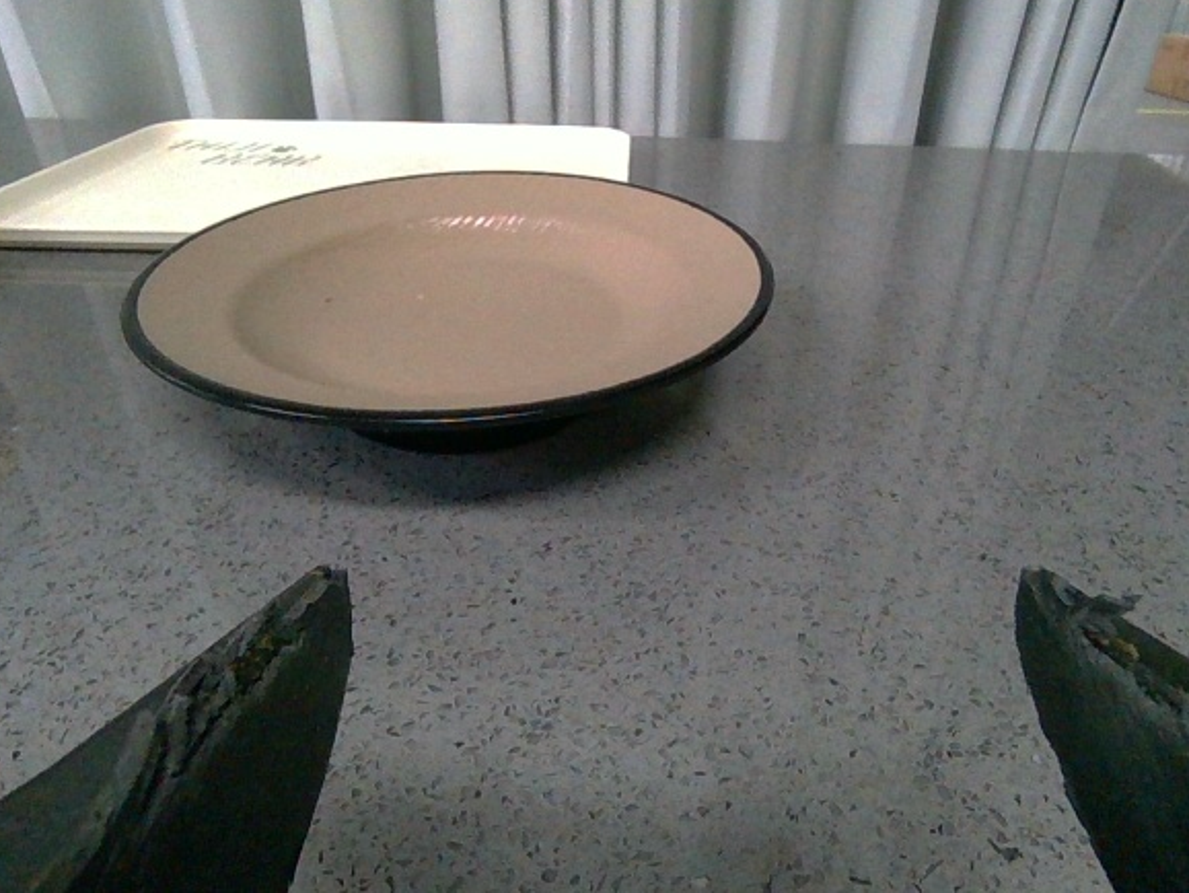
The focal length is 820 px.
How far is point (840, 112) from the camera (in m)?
0.704
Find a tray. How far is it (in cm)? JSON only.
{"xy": [167, 182], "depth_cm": 55.7}
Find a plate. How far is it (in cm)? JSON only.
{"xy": [459, 307], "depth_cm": 34.2}
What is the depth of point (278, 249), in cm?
33.3
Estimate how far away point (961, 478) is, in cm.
27.1
